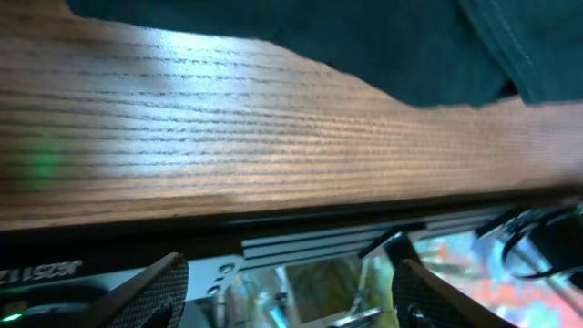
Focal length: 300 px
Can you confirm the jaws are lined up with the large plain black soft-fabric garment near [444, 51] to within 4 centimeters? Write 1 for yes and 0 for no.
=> 0
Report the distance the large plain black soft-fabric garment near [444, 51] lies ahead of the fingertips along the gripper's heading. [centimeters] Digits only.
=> 5.7
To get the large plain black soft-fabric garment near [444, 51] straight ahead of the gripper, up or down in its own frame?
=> up
